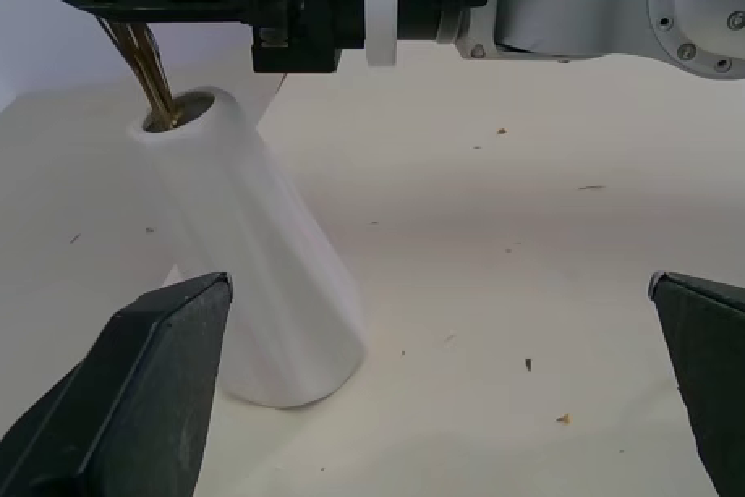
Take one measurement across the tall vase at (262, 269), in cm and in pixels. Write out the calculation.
Physical size ≈ 15.0 cm
Opposite edges: (195, 92), (312, 401)
Apparent size = √((312 - 195)² + (401 - 92)²) = 330 px
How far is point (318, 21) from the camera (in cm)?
20.6
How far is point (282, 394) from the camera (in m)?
0.304
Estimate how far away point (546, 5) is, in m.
0.208
